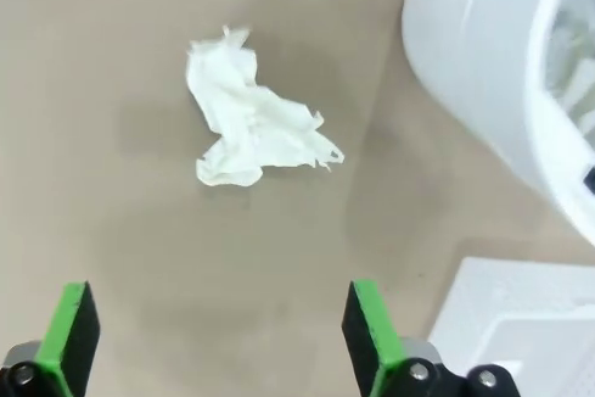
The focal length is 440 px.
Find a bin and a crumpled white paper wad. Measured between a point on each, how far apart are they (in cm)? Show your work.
Bin: at (534, 55), depth ≈ 10.0 cm
Crumpled white paper wad: at (256, 122), depth ≈ 22.8 cm
Offset across the image ≈ 7.6 cm
Depth offset = 22.8 − 10.0 = 12.8 cm
Total distance = √(offset across the image² + depth offset²) = √(7.6² + 12.8²) = 14.9 cm
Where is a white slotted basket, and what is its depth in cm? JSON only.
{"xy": [553, 329], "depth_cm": 31.9}
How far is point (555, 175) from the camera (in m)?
0.114
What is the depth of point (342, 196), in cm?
26.5
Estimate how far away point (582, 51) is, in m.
0.190
